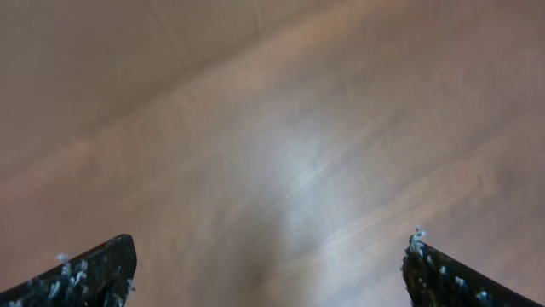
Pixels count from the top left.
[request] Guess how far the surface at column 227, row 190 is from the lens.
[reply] Approx. 0.464 meters.
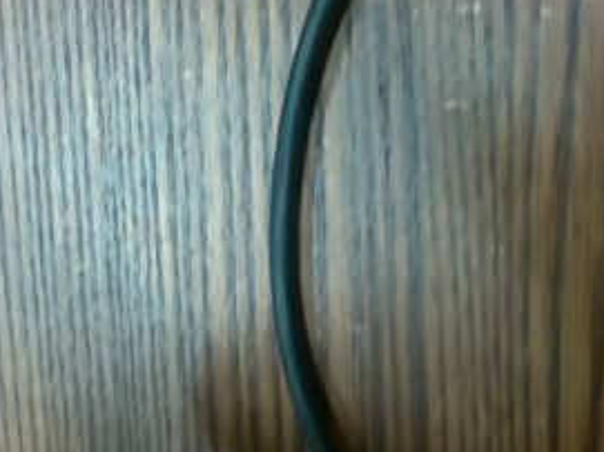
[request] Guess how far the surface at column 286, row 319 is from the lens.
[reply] Approx. 0.112 meters.
